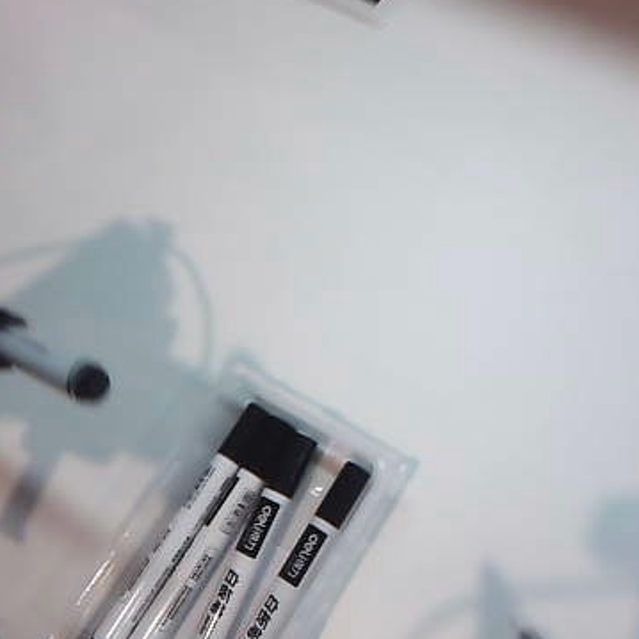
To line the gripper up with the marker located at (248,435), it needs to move 40 millimeters to the left.
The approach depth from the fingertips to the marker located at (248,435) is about 259 millimeters.
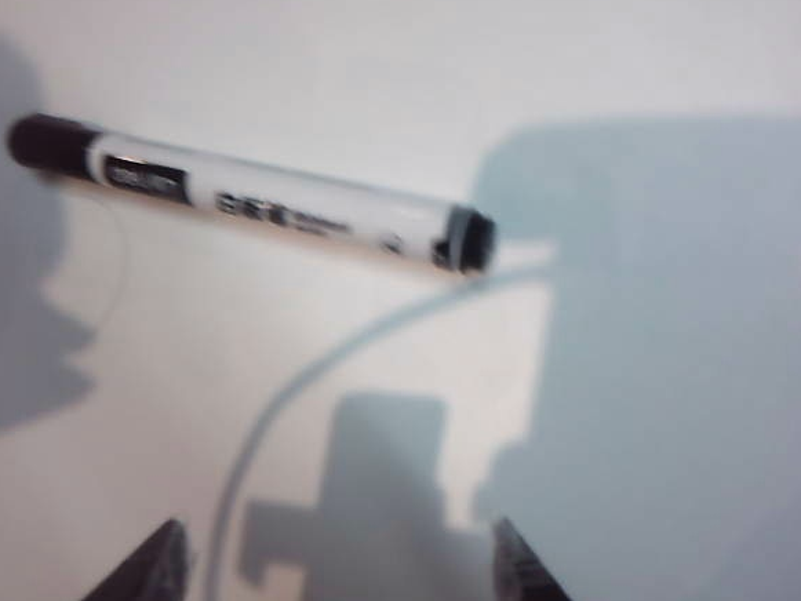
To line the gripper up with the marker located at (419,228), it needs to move 13 millimeters to the right.
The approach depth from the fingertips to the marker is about 66 millimeters.
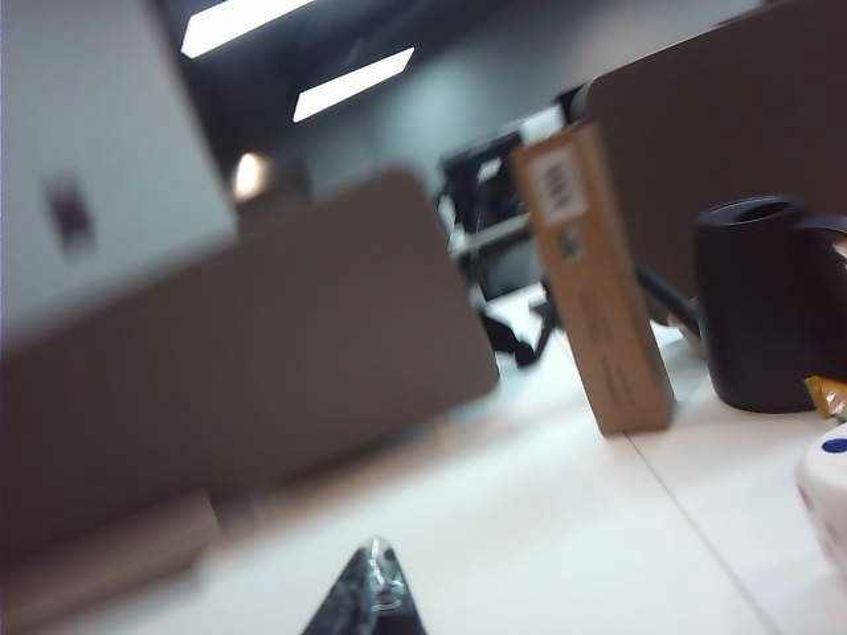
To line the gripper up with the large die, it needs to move 202 millimeters to the right.
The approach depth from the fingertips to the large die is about 159 millimeters.
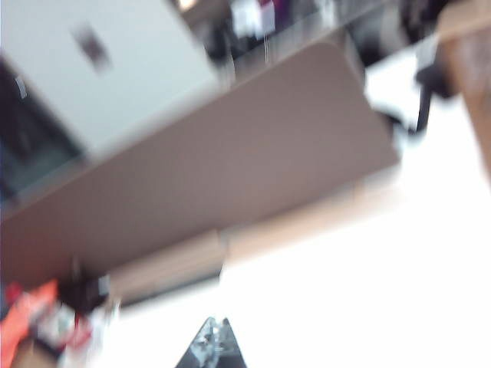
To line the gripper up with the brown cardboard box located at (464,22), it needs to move 219 millimeters to the right.
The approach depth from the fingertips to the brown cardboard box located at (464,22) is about 328 millimeters.
